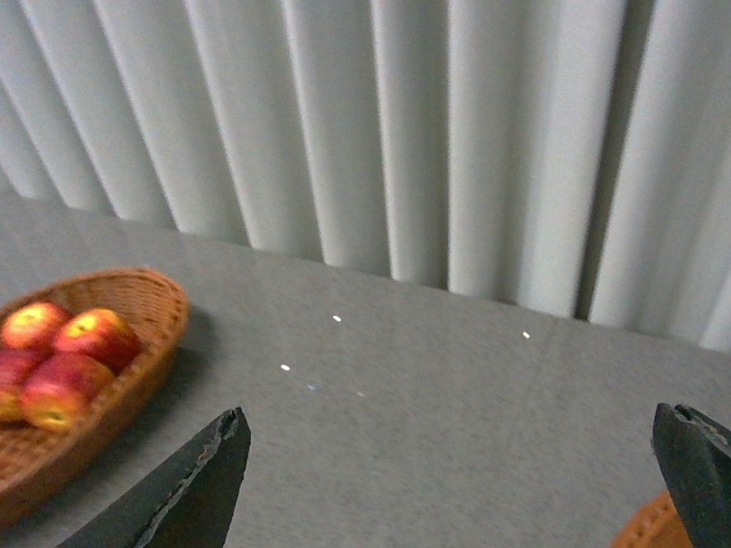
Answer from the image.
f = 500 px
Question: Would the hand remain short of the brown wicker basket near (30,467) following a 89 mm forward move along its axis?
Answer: Yes.

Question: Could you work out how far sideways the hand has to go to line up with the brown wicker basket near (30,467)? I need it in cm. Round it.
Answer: Left: 28 cm.

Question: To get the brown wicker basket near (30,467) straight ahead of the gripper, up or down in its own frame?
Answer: Down.

